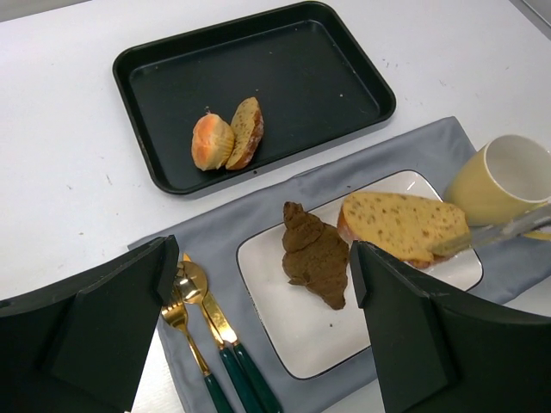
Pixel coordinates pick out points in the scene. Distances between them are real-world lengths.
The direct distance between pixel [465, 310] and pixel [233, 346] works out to 12 in.
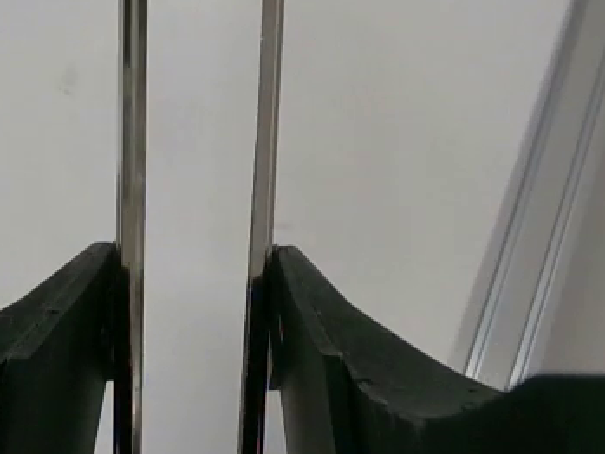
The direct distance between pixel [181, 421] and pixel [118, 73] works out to 6 in.
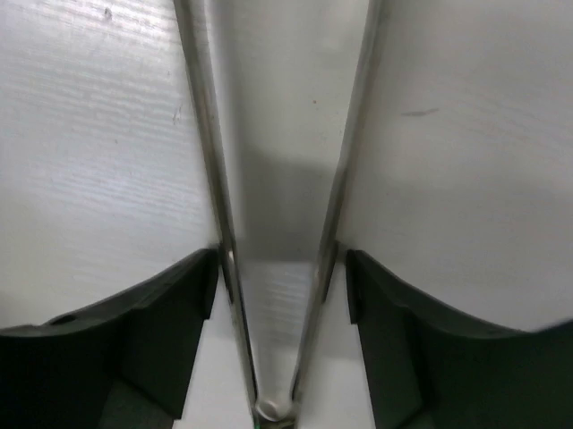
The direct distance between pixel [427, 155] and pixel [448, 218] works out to 1 in.
